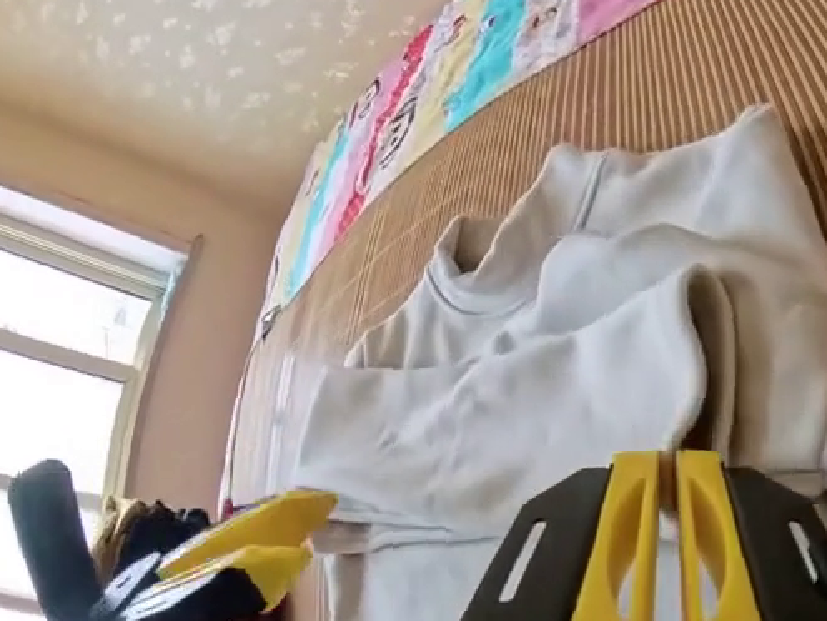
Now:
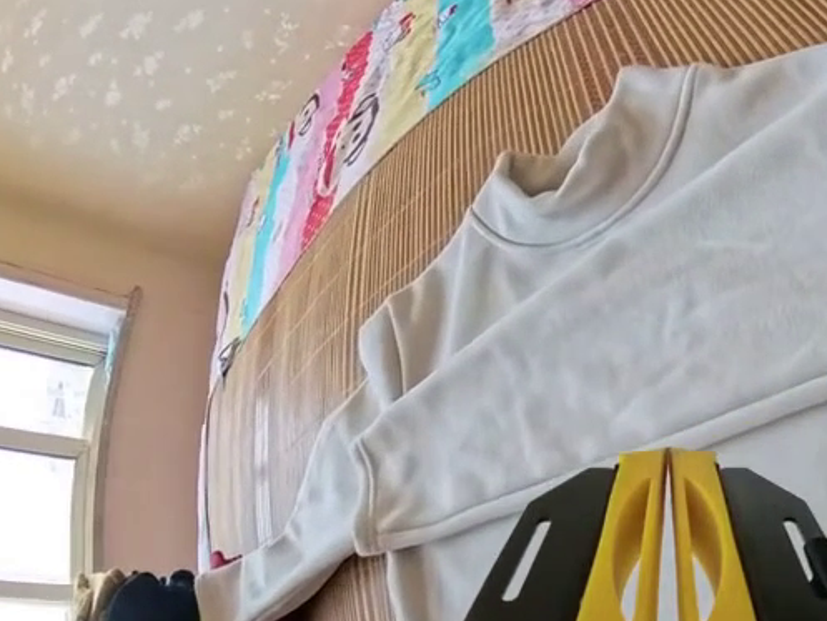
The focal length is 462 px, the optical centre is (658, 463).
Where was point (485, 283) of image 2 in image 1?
[429, 338]
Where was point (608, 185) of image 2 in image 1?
[517, 273]
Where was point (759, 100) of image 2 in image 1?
[654, 198]
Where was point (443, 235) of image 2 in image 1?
[421, 273]
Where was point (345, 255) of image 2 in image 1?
[360, 262]
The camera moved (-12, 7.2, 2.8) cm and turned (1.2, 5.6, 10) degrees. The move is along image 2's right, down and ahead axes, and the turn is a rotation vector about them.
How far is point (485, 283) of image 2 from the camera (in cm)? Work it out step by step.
In image 1: (429, 338)
Lens distortion: too large to triangulate
Estimated depth ~ 32.1 cm
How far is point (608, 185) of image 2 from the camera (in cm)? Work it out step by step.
In image 1: (517, 273)
Lens distortion: too large to triangulate
Estimated depth ~ 27.1 cm
